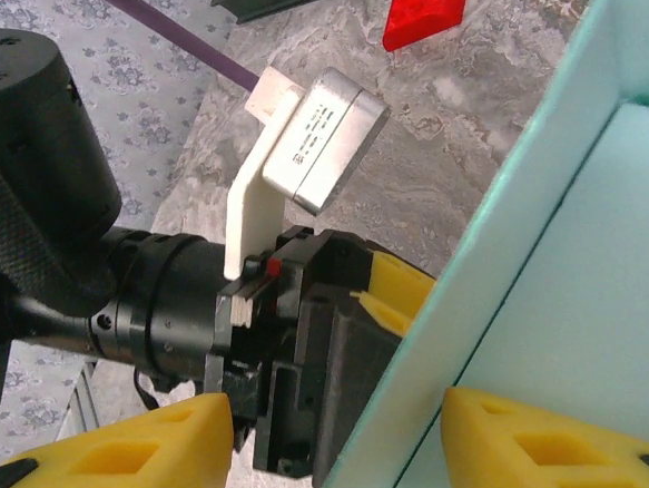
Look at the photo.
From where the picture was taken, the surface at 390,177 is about 29.3 centimeters away.
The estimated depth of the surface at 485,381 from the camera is 9.1 centimeters.
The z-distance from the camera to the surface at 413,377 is 8.2 centimeters.
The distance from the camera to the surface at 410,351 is 7.7 centimeters.
